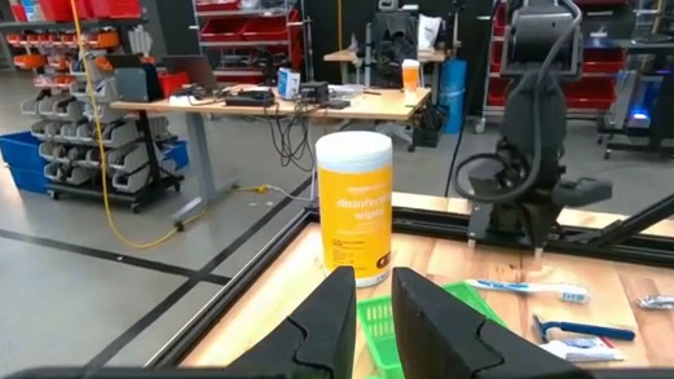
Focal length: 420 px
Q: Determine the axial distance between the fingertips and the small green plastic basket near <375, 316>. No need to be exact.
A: Looks like 33 centimetres.
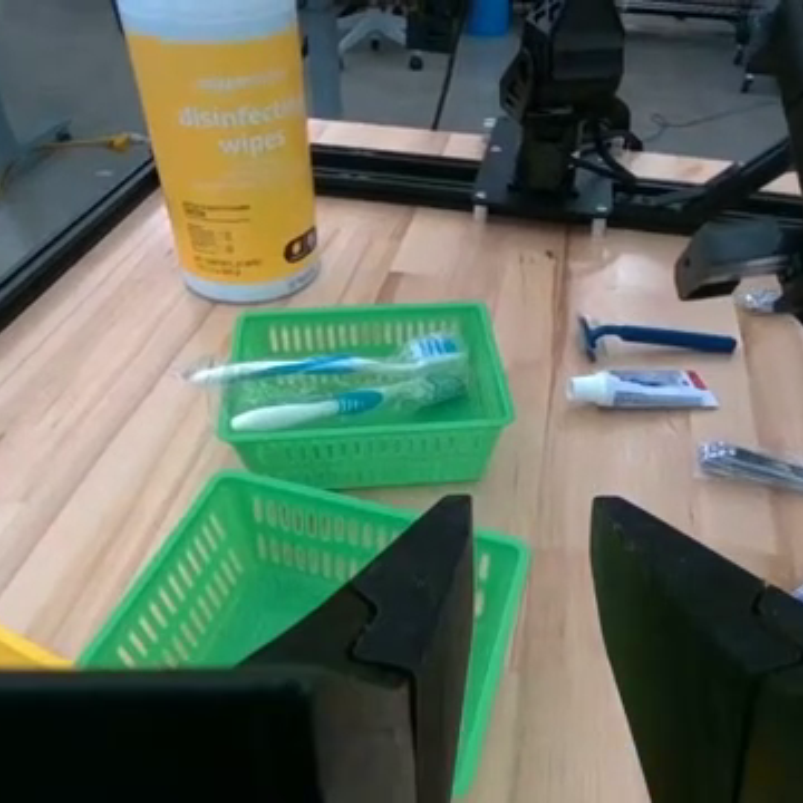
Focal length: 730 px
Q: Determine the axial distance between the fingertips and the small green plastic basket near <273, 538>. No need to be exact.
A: Looks like 21 centimetres.
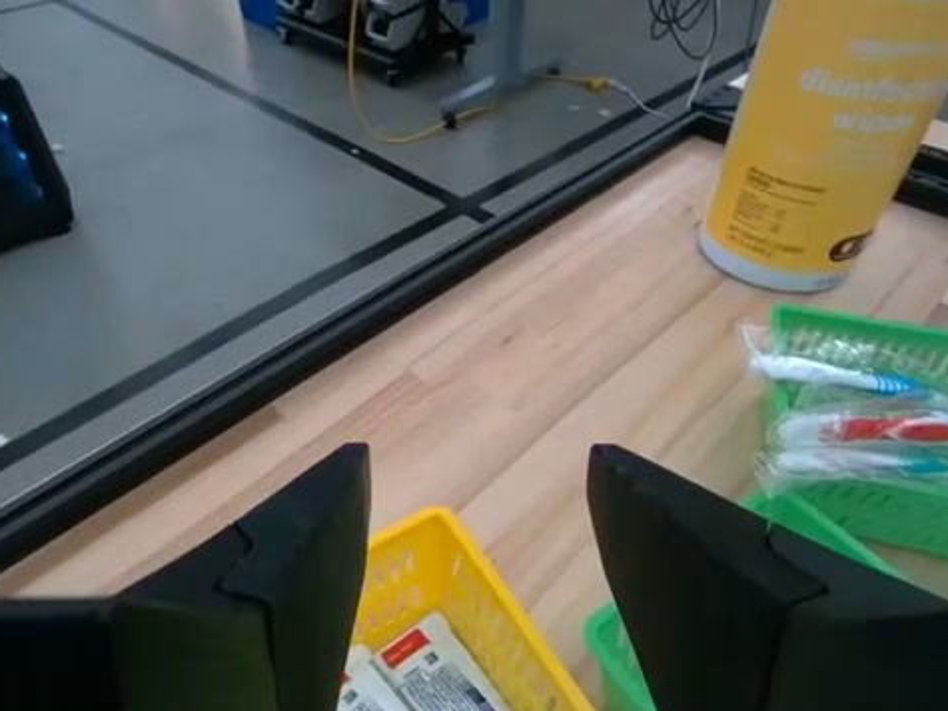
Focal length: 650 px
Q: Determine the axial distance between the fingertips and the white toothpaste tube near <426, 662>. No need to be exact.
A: Looks like 11 centimetres.
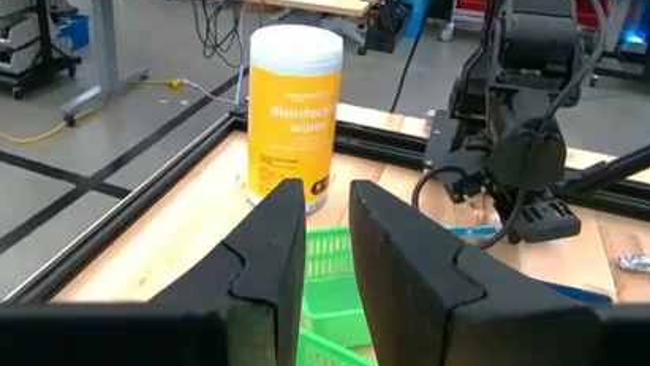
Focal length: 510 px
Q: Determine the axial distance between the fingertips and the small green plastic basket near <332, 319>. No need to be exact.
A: Looks like 25 centimetres.
